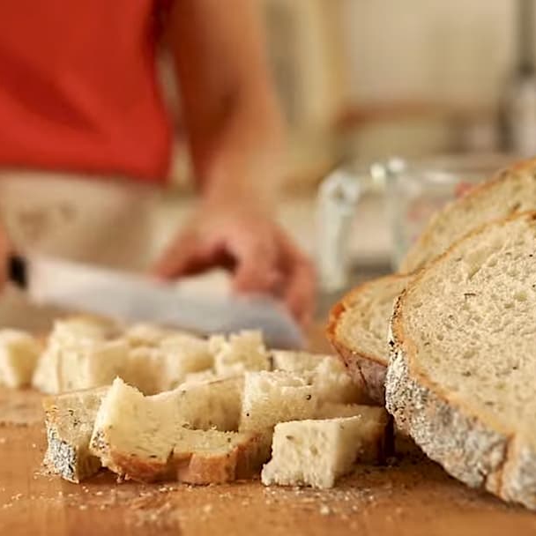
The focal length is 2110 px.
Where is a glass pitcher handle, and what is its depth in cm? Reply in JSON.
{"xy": [340, 220], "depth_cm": 119.3}
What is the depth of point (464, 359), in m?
0.846
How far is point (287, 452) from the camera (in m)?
0.839
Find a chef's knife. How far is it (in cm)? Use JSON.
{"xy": [149, 301], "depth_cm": 112.2}
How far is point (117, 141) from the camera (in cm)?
120.4
